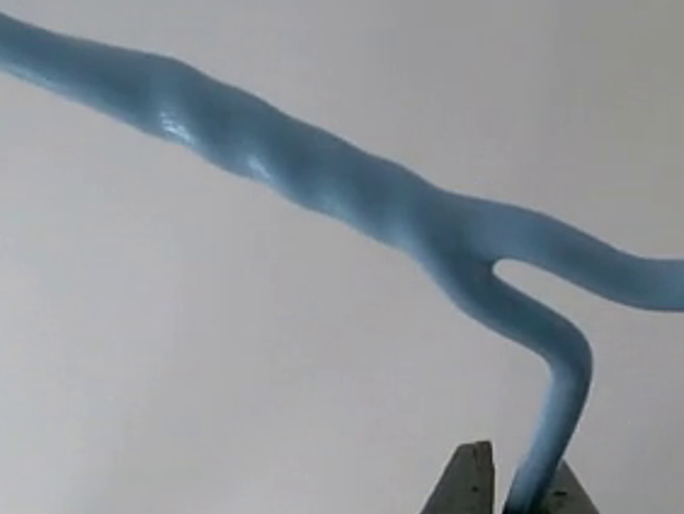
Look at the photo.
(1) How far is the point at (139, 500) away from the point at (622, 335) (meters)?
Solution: About 0.444 m apart.
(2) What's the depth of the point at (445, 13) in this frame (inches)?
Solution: Approximately 29.1 in.
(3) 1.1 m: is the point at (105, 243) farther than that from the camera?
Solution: no
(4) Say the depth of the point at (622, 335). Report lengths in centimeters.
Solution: I'd say 80.0 cm.
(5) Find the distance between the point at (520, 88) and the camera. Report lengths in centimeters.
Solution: Approximately 75.1 cm.
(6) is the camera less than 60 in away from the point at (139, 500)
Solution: yes
